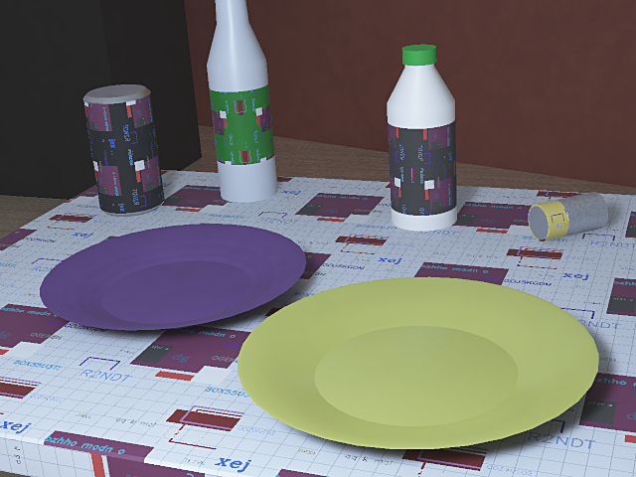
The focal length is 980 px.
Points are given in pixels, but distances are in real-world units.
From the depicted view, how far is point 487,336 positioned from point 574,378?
9.5 centimetres

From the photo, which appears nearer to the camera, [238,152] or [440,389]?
[440,389]

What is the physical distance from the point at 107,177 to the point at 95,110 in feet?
0.221

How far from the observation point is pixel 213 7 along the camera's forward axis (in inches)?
174.80

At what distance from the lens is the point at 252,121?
97.9cm

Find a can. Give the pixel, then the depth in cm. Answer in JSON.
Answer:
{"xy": [124, 149], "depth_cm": 96.1}

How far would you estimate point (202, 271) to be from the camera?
2.733 ft

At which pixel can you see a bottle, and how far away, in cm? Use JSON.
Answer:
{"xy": [421, 145], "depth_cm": 86.8}

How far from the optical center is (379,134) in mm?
4110

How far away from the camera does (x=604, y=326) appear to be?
27.57 inches

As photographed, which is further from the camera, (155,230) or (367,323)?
(155,230)

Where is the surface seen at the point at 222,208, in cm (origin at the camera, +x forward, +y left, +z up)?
(99.5, 9.7, 3.1)

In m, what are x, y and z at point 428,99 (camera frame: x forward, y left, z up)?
(0.858, -0.097, 0.121)

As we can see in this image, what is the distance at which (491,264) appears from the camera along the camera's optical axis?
2.677 ft

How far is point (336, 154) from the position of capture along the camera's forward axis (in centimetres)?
413.5

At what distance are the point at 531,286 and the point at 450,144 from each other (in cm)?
17.0

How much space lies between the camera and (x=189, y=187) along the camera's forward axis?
1.066 metres

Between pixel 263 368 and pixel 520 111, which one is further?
pixel 520 111

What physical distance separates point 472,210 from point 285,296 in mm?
245
